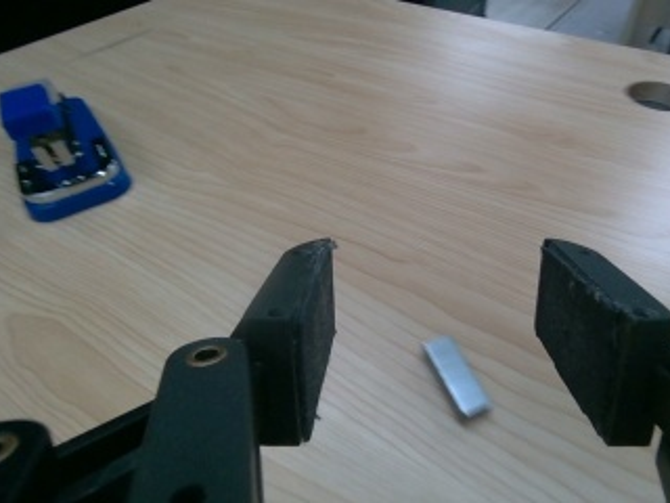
(1) What length does the blue stapler seen at x=74, y=177 have, in cm?
Solution: 7.6 cm
(2) Which one is less deep in the scene, the grey bar seen at x=442, y=351 or the blue stapler seen at x=74, y=177?
Solution: the grey bar
